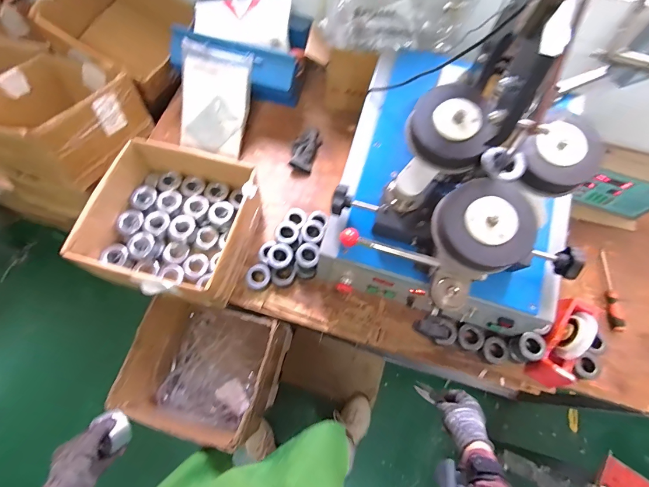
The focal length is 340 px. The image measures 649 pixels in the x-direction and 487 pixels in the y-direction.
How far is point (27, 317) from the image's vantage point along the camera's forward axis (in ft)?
4.77

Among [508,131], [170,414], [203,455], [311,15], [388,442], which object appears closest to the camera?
[508,131]

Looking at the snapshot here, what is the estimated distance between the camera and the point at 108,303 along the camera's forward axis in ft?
5.24

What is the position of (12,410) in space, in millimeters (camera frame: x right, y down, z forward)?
(-1401, 751, 1507)

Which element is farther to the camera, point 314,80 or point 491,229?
point 314,80

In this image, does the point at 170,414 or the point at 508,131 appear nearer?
the point at 508,131

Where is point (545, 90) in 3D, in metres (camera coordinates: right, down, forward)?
(0.288, -0.199, 0.436)

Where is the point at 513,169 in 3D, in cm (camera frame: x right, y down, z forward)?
(28.7, -11.2, 50.9)

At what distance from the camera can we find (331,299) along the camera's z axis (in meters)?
0.85

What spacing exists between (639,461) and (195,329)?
171.8cm

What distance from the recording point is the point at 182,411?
0.88 meters

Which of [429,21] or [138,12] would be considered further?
[138,12]

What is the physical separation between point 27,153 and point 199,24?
56.6cm

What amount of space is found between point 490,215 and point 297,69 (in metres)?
0.74

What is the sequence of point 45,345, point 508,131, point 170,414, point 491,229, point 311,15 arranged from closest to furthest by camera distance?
1. point 508,131
2. point 491,229
3. point 170,414
4. point 311,15
5. point 45,345

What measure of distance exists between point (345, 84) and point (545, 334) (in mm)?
836

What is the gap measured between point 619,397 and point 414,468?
0.74m

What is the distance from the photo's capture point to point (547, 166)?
50.7cm

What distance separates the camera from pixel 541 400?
1.30 metres

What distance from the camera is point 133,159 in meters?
0.85

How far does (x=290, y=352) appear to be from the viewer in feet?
4.43

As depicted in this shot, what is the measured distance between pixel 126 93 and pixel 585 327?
126.5cm

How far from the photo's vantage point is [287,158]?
992mm
